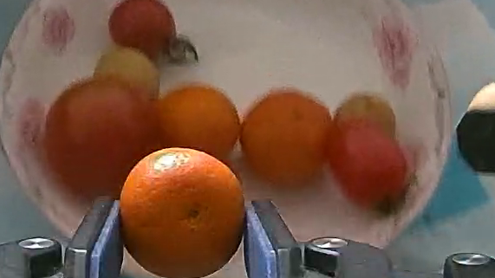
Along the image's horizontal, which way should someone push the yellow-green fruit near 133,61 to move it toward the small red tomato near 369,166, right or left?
Right.
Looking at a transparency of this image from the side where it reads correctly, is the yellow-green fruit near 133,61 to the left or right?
Left.
